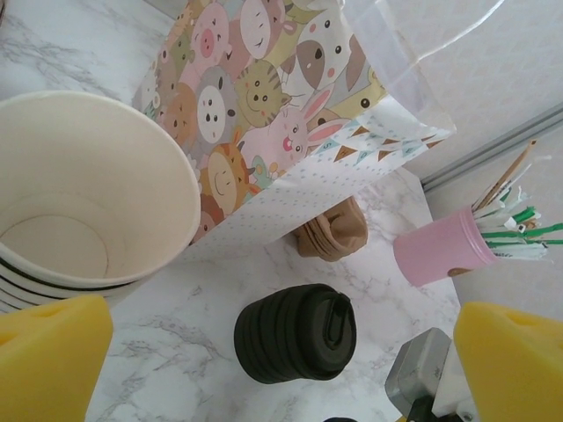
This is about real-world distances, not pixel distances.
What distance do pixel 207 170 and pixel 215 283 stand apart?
145 millimetres

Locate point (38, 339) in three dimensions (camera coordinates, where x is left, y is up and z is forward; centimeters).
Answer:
(4.8, -2.6, 6.8)

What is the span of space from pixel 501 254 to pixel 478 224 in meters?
0.065

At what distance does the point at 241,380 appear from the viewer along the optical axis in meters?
0.347

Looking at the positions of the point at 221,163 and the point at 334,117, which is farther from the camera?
the point at 221,163

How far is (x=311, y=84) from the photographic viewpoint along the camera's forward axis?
213 millimetres

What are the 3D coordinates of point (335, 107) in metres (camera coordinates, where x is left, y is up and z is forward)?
(-0.032, 0.059, 0.201)

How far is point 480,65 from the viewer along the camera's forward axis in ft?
2.186

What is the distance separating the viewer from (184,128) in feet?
1.040

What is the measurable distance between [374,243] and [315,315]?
356mm

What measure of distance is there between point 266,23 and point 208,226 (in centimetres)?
16.4

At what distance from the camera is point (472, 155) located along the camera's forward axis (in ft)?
2.928

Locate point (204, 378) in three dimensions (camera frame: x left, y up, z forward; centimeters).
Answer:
(7.2, -16.0, 32.5)

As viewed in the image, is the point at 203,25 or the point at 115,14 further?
the point at 115,14

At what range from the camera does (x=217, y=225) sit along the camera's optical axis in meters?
0.286

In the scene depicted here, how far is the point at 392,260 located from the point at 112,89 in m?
0.537

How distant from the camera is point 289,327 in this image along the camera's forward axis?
1.010 ft

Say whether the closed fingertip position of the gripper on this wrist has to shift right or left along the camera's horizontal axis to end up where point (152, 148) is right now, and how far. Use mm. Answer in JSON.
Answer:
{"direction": "left", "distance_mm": 65}

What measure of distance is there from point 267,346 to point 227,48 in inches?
10.39

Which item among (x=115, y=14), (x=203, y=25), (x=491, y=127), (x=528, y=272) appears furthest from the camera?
(x=491, y=127)

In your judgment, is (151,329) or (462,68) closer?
(151,329)

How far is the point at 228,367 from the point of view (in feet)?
1.129

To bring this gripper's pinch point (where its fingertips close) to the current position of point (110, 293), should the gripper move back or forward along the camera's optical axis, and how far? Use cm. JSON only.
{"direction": "forward", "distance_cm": 4.2}

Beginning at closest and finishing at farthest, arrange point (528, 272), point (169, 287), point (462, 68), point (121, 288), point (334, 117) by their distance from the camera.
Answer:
point (121, 288), point (334, 117), point (169, 287), point (462, 68), point (528, 272)

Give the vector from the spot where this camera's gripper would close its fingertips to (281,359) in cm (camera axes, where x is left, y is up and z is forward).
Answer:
(-0.1, -10.8, 21.9)

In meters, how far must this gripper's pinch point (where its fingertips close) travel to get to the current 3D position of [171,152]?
0.110

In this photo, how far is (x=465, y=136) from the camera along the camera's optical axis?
2.772 ft
